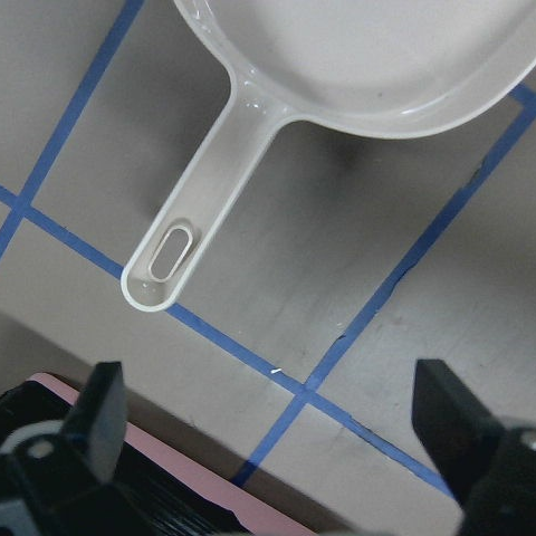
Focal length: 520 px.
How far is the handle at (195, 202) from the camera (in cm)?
33.1
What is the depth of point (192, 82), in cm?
34.7
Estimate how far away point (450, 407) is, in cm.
12.4
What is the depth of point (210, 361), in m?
0.391
